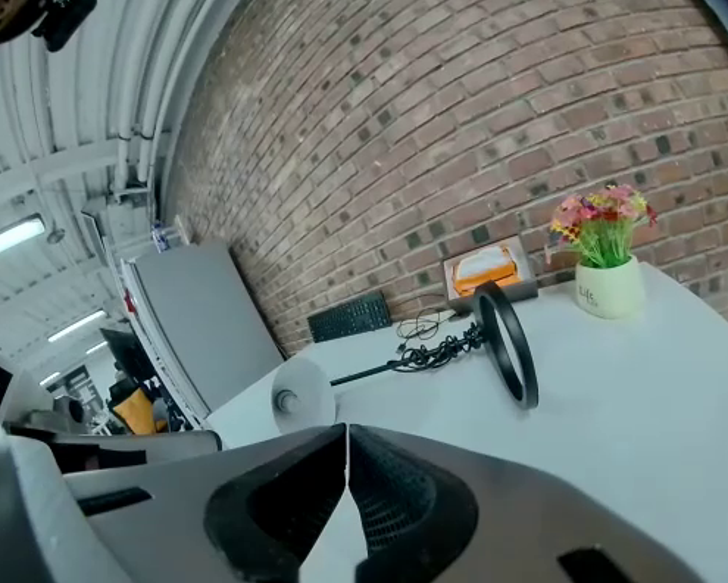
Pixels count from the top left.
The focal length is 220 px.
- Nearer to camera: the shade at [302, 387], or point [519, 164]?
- the shade at [302, 387]
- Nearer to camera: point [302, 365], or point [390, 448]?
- point [390, 448]
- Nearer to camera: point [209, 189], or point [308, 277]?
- point [308, 277]
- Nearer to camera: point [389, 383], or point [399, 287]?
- point [389, 383]
